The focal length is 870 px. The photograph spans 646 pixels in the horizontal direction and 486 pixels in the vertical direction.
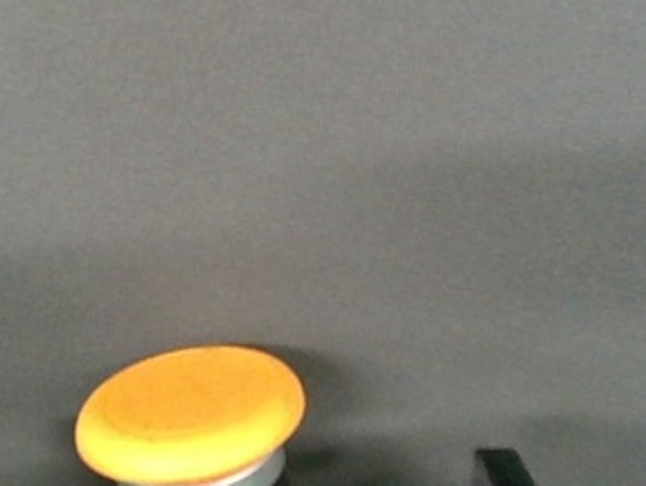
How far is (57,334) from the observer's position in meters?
0.165

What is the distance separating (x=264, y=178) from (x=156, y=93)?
25mm

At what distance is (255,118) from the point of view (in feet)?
0.512

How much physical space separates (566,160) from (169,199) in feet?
0.238

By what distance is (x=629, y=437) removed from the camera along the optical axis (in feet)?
0.574

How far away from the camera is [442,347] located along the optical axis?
0.169 m

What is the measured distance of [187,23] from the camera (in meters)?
0.151

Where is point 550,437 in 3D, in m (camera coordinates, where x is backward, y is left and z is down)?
(-0.174, -0.044, 0.037)

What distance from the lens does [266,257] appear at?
16.3 cm

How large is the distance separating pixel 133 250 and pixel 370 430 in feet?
0.188

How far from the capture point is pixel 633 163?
0.529 feet

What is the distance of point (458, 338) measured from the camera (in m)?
0.168

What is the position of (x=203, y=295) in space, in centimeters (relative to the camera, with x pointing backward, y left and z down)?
(-16.4, 2.3, 1.0)

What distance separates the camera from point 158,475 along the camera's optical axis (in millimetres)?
139

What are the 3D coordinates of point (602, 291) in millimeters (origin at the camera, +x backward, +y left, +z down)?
(-167, -52, 9)

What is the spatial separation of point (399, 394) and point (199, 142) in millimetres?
62

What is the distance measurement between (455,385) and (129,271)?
66 mm

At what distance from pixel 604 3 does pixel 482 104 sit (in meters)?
0.027
